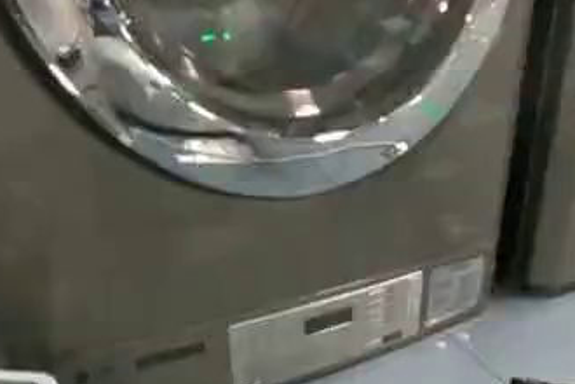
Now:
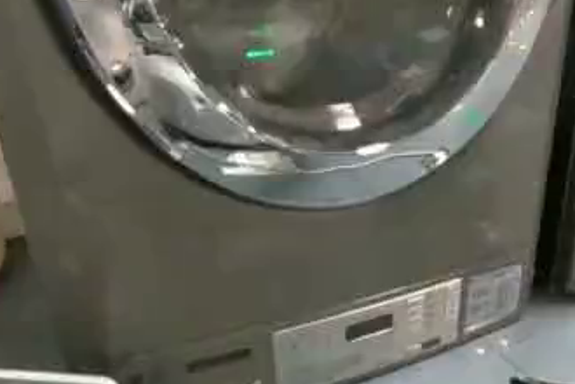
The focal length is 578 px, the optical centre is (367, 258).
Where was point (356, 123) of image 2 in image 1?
[314, 110]
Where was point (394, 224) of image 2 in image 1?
[355, 216]
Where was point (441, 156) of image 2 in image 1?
[402, 147]
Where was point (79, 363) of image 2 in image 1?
[20, 360]
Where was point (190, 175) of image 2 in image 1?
[142, 162]
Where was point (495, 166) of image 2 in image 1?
[457, 159]
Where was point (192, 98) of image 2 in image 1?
[145, 83]
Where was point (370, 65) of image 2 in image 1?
[330, 52]
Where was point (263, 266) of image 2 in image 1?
[219, 258]
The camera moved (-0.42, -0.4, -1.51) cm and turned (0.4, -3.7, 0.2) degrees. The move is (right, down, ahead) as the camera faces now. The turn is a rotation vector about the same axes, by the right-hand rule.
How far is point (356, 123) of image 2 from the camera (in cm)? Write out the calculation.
In image 1: (314, 110)
Lens distortion: small
Without the rotation = (314, 110) rotated by (-0.4, 3.7, -0.2) degrees = (351, 115)
Shift in y = 115 − 123 = -8 px, too small to triangulate
Estimated depth ≈ 66.0 cm
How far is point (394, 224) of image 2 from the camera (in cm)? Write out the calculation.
In image 1: (355, 216)
Lens distortion: small
Without the rotation = (355, 216) rotated by (-0.4, 3.7, -0.2) degrees = (392, 220)
Shift in y = 220 − 224 = -4 px, too small to triangulate
Estimated depth ≈ 74.2 cm
